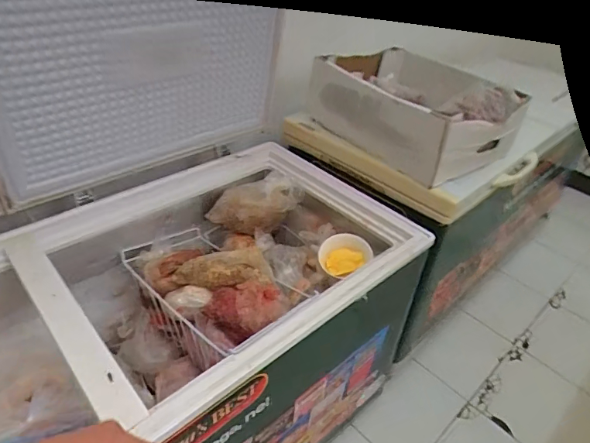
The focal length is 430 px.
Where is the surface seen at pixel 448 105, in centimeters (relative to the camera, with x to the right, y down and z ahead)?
(44.1, -33.2, 123.3)

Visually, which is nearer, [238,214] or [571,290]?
[238,214]

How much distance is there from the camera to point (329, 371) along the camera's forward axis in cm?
101.4

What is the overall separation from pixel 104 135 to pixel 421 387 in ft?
4.198

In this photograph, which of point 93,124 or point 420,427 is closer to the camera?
point 93,124

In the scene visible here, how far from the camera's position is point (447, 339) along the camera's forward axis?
5.358 ft

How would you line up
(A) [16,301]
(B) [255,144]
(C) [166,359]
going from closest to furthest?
1. (A) [16,301]
2. (C) [166,359]
3. (B) [255,144]

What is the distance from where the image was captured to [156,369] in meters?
1.080

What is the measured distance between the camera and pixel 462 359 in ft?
5.229

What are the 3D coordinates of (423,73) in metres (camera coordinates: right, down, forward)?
(0.394, -0.453, 1.321)

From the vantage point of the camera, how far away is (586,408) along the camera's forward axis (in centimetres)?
149.7

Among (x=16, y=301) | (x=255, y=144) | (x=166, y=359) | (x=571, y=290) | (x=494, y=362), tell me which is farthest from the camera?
(x=571, y=290)

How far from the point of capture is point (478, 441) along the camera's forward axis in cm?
140.8

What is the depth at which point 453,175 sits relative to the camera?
1.119 m

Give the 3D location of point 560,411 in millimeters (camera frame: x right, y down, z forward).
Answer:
(926, 662, 1496)

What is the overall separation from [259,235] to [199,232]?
0.193 m

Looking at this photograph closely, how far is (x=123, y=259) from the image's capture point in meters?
1.143

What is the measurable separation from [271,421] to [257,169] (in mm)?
713

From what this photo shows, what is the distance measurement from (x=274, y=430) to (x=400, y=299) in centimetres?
43.7

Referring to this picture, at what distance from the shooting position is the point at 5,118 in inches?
32.70

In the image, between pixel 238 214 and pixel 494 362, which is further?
pixel 494 362

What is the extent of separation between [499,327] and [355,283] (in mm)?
1048

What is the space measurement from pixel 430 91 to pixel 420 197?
37.6cm
